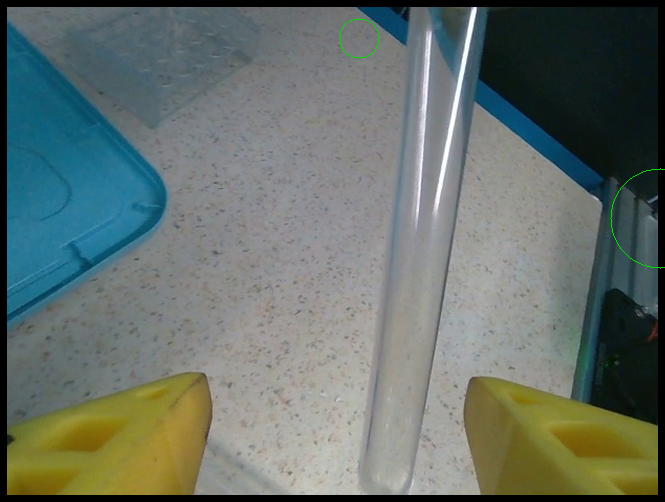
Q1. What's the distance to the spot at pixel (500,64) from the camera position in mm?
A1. 535 mm

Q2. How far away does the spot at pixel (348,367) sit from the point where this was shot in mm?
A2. 271 mm

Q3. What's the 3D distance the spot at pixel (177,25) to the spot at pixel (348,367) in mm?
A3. 334 mm

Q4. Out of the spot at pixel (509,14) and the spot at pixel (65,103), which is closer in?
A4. The spot at pixel (65,103)

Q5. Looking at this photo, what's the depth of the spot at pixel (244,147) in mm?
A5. 328 mm

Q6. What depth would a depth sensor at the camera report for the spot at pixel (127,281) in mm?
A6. 243 mm

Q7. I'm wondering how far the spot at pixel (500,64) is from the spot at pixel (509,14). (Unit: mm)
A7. 59 mm

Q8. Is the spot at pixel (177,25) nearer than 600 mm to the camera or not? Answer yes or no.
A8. Yes

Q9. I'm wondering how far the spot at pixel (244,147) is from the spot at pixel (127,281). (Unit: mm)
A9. 143 mm

